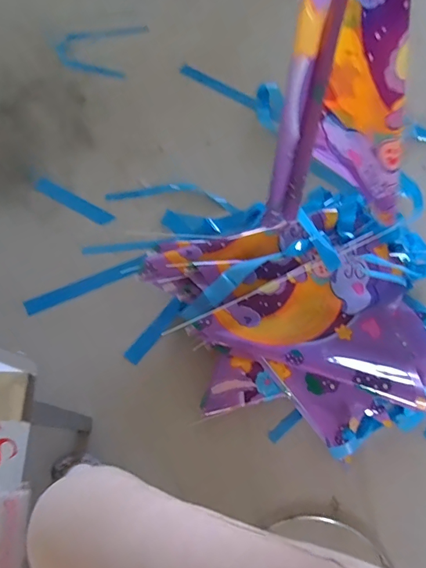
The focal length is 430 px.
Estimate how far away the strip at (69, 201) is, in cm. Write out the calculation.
Edges: (36, 182), (110, 222)
Real span ≈ 21.9 cm
Apparent span = sqrt((110 - 36)^2 + (222 - 182)^2) = 84 px
Depth = focal length * real span / apparent span = 430 * 21.9 / 84 = 112.1 cm
